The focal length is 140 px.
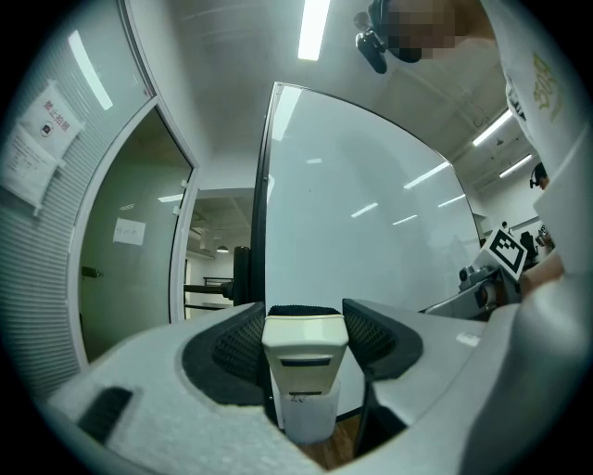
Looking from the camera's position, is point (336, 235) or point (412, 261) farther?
point (412, 261)

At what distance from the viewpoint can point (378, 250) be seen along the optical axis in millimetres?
236

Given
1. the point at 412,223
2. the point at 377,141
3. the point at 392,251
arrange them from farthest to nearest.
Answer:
the point at 377,141 > the point at 412,223 > the point at 392,251

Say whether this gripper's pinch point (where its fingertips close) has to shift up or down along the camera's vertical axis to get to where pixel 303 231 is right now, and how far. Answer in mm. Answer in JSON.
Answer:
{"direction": "up", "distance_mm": 61}

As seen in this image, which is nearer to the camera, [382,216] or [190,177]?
[382,216]

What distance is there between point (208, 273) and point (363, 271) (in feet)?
15.56

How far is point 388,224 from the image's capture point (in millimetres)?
259

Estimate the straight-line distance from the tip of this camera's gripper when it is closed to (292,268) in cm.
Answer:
8.3

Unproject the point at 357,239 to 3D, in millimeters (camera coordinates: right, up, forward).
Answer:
(100, -6, 230)

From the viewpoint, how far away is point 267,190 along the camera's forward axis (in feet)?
0.69

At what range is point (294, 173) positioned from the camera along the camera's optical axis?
0.23 meters

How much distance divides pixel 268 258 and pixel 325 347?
137mm

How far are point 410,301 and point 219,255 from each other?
462.6 cm

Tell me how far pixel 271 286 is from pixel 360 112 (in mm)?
622

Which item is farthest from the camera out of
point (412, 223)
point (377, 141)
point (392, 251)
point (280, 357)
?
point (377, 141)

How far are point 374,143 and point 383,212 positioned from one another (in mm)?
243

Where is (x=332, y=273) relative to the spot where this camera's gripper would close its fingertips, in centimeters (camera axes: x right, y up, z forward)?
(4.2, -0.2, 9.3)

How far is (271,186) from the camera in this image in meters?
0.22

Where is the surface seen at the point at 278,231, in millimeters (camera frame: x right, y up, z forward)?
(-30, 7, 200)

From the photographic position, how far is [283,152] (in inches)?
9.50

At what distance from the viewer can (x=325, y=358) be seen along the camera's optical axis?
6.6cm

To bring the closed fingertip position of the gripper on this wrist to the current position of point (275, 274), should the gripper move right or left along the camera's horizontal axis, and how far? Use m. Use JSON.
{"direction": "left", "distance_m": 0.039}

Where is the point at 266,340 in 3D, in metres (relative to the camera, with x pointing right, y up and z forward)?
(-0.019, -0.059, 0.068)

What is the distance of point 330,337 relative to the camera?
6.9 cm

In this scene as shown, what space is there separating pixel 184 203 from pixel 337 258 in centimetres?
176.7

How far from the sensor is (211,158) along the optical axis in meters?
1.62

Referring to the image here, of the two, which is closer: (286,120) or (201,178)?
(286,120)
